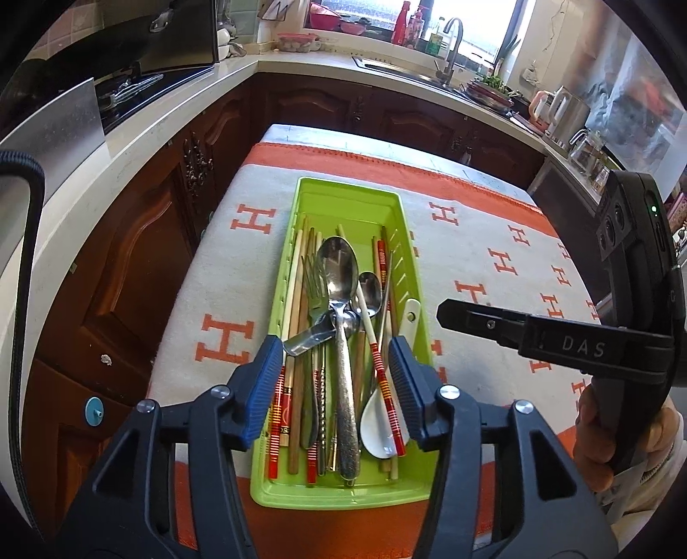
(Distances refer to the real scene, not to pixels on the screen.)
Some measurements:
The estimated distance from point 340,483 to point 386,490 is 0.036 metres.
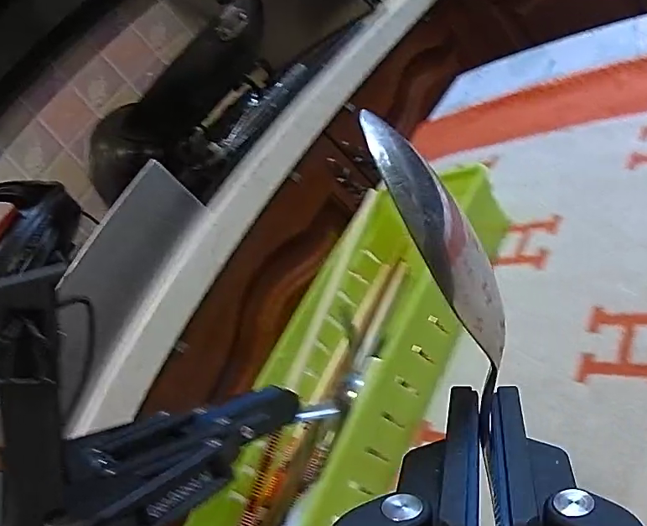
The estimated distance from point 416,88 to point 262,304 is 0.420 metres.
